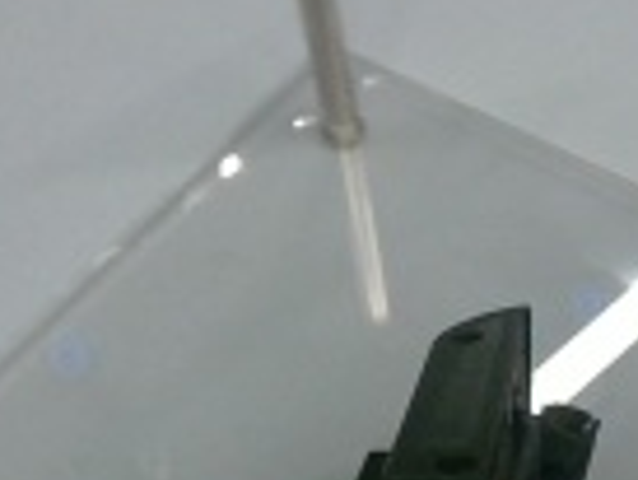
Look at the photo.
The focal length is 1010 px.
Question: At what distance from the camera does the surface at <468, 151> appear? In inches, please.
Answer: Depth: 7.5 in.

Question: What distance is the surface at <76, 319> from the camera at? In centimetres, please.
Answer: 18.0 cm from the camera.

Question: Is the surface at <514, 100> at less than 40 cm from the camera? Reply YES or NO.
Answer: YES.

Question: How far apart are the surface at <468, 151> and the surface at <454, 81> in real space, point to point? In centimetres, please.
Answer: ~1.9 cm

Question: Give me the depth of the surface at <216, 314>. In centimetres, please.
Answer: Somewhere near 17.6 cm.

